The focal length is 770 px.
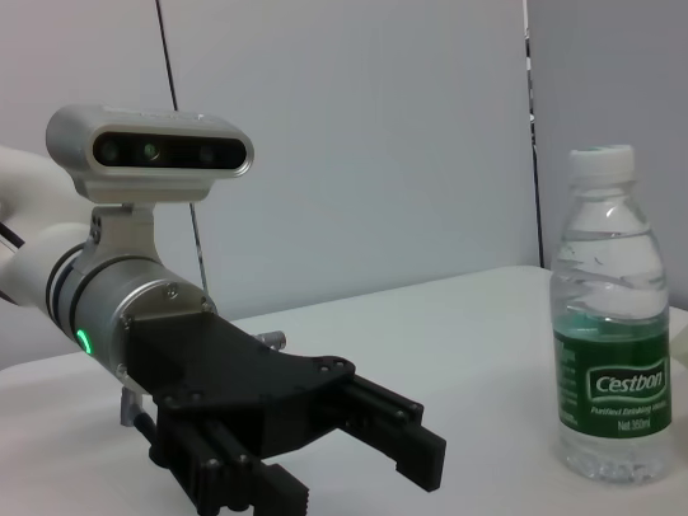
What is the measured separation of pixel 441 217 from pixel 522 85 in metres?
0.17

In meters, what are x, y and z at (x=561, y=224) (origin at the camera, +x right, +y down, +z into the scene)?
(0.243, -0.038, 0.859)

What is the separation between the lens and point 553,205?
0.87 meters

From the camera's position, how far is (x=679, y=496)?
39.3 centimetres

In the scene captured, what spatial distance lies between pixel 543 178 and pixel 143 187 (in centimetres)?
61.5

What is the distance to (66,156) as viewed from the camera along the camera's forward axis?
1.099 feet

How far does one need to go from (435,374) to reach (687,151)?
0.29 metres

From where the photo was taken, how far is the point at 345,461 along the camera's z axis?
47.2 cm

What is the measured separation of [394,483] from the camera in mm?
438

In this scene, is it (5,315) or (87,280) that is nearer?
(87,280)

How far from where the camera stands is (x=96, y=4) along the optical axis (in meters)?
0.73

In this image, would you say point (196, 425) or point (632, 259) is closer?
point (196, 425)

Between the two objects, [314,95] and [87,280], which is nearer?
[87,280]

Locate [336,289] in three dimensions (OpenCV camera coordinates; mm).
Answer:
(-8, 35, 850)

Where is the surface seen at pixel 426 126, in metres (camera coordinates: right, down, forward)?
(0.091, -0.144, 0.841)

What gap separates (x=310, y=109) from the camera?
0.81m

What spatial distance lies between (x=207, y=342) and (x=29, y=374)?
0.45 metres

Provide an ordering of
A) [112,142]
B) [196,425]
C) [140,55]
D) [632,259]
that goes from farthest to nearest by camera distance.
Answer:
[140,55], [632,259], [112,142], [196,425]

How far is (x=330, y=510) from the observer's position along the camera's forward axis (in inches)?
16.47

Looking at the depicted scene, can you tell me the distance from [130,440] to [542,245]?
1.787 ft

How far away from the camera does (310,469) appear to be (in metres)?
0.47

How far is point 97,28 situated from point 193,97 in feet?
0.35

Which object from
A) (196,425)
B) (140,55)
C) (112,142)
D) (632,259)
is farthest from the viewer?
(140,55)
